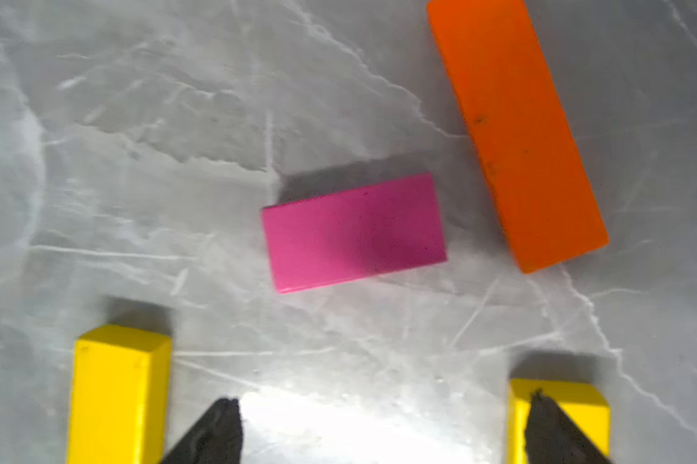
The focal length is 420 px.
What advance is still needed to bring the fingertips level with the orange bar at (517, 117) in inches? Return JSON.

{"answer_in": 2.7}

Ignoring left-right and up-down, how far ahead of the fingers along the approach axis is the magenta half-block at (352, 234) in inches? Return JSON.

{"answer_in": 2.3}

If the end effector should aim straight at the orange bar at (517, 117), what in-plane move is needed in inches? Return JSON. Count left and down as positive.

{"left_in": -1.9, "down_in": -1.8}

The gripper needs to line up with the magenta half-block at (352, 234); what side-to-side move does that take in inches? Return JSON. Use signs: + is left.

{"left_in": 0.2}

Give the up/down error between the gripper's forward axis and the magenta half-block at (352, 234), measured in the wrist camera view. In inches, please. Return JSON. Count down as positive.

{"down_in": -0.4}

